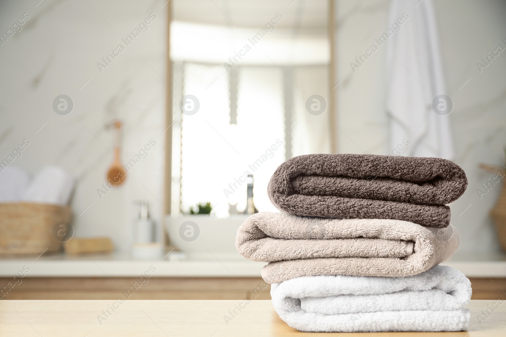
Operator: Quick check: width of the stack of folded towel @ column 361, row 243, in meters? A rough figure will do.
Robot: 0.4 meters.
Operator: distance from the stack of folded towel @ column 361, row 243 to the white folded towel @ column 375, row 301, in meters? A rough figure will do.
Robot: 0.1 meters.
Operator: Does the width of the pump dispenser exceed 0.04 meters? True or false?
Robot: True.
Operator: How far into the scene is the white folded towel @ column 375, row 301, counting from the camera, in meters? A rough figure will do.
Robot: 0.7 meters.
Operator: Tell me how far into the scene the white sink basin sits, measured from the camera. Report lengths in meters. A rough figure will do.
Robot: 1.8 meters.
